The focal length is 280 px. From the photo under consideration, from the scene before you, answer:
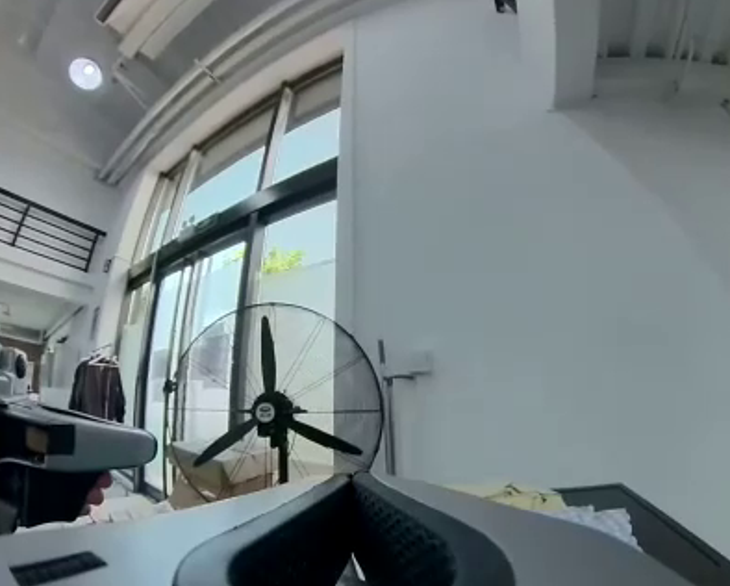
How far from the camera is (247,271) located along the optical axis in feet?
6.432

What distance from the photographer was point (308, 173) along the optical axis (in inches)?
77.99

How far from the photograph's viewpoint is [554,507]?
0.385 meters

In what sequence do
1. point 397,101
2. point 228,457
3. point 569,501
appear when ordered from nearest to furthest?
point 569,501, point 228,457, point 397,101

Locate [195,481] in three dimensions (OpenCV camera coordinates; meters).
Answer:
(-0.785, 0.838, 0.983)

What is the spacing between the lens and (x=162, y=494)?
5.703 ft

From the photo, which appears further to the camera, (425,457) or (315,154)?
(315,154)

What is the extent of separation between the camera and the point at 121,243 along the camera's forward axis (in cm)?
305.0

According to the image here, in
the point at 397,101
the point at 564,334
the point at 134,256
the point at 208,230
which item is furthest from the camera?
the point at 134,256

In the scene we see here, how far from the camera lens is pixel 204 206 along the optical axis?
8.963 ft

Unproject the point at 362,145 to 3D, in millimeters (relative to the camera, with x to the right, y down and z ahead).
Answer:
(-13, -825, 1513)

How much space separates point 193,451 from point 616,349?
1.784 m

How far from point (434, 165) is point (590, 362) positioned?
1.035 metres

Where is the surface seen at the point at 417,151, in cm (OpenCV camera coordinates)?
(25.9, -70.5, 133.6)

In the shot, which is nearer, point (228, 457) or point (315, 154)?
point (228, 457)

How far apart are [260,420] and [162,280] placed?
2.691 m

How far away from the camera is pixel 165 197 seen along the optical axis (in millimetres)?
3533

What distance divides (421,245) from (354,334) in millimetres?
460

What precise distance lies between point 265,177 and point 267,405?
203.7 cm

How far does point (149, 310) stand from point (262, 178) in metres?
1.823

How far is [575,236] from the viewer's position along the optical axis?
91.5cm

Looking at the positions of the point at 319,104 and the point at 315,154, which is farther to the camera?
the point at 319,104

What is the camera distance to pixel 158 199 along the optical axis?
11.707 ft
